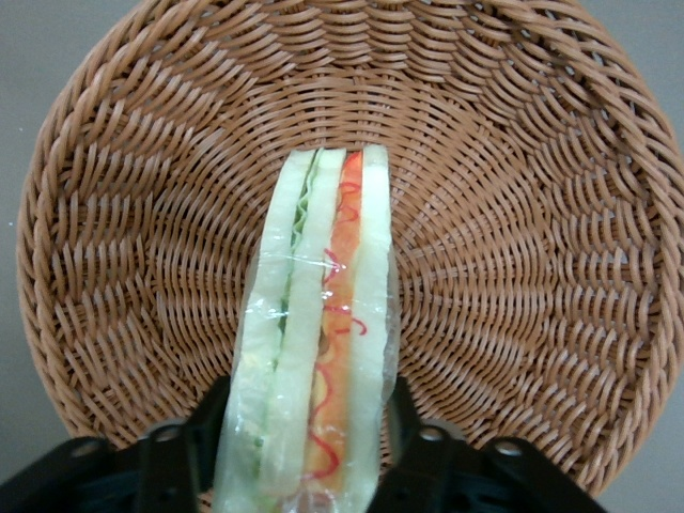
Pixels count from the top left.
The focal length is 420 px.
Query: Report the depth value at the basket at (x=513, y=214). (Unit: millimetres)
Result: It's about 207 mm away.
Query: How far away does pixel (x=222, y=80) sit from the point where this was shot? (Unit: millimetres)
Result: Close to 190 mm.
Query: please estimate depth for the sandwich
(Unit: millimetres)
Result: Depth: 139 mm.
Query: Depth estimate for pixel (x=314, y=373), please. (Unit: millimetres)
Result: It's roughly 134 mm from the lens.
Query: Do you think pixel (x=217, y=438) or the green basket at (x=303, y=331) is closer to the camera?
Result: I don't see the green basket anywhere in the frame.
